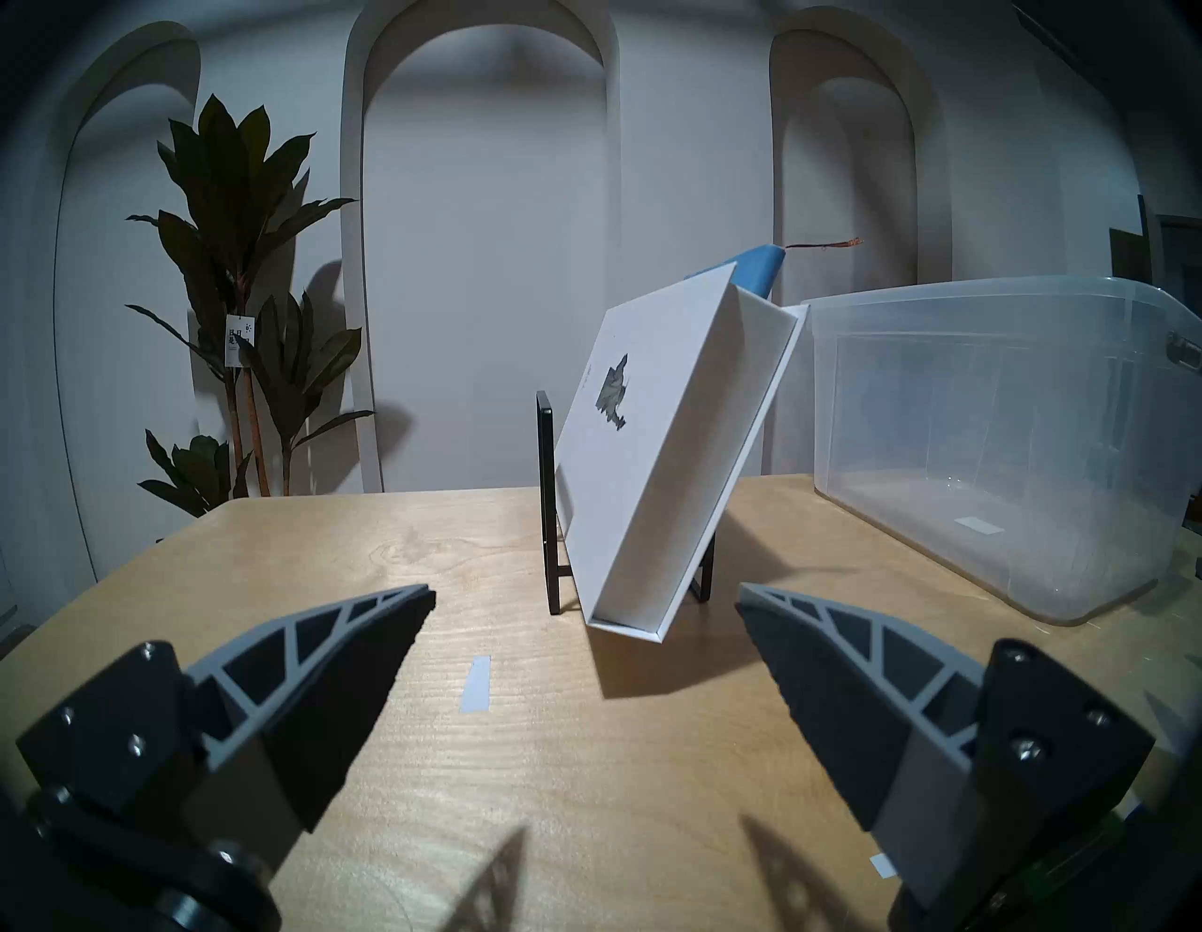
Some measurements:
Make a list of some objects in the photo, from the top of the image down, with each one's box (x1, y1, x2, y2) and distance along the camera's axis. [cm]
green potted plant: [128, 96, 351, 496], 85.6 cm
blue object: [686, 244, 785, 299], 24.5 cm
white box: [555, 264, 804, 641], 19.5 cm

